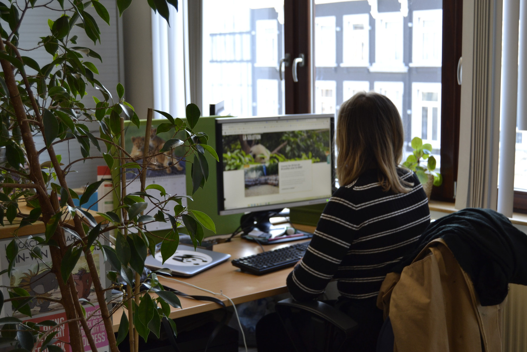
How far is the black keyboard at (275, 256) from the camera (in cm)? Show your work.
Edge pixels: (232, 263), (309, 243)
Actual size ≈ 29.3 cm
Size in pixels = √((309 − 232)² + (263 − 243)²) = 80 px
Focal length ≈ 500 px
Distance from the camera = focal length × actual size / size in pixels = 500 × 29.3 / 80 = 183.1 cm
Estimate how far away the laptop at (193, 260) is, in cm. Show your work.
Edge pixels: (145, 265), (230, 254)
Actual size ≈ 31.3 cm
Size in pixels = √((230 − 145)² + (265 − 254)²) = 86 px
Distance from the camera = focal length × actual size / size in pixels = 500 × 31.3 / 86 = 182.0 cm
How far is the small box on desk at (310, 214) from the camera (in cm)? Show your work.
Edge pixels: (289, 210), (325, 205)
Actual size ≈ 17.3 cm
Size in pixels = √((325 − 289)² + (210 − 205)²) = 36 px
Distance from the camera = focal length × actual size / size in pixels = 500 × 17.3 / 36 = 240.3 cm
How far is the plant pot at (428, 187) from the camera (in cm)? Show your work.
Edge pixels: (433, 175), (427, 199)
Actual size ≈ 10.8 cm
Size in pixels = √((433 − 427)² + (199 − 175)²) = 25 px
Distance from the camera = focal length × actual size / size in pixels = 500 × 10.8 / 25 = 216.0 cm
